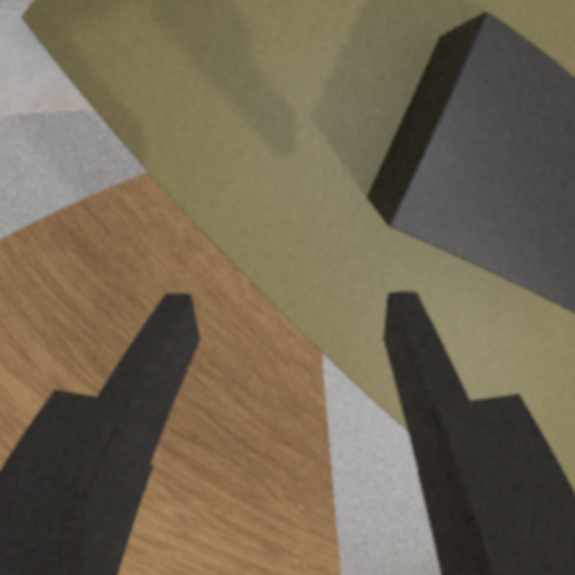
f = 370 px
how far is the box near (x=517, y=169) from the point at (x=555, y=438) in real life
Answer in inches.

12.6 in

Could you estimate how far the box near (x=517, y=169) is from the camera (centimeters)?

12.8 cm

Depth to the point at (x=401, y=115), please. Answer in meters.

0.174 m

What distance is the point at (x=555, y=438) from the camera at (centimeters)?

28.8 cm

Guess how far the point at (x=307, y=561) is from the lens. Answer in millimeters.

528 mm

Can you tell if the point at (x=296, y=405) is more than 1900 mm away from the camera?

No

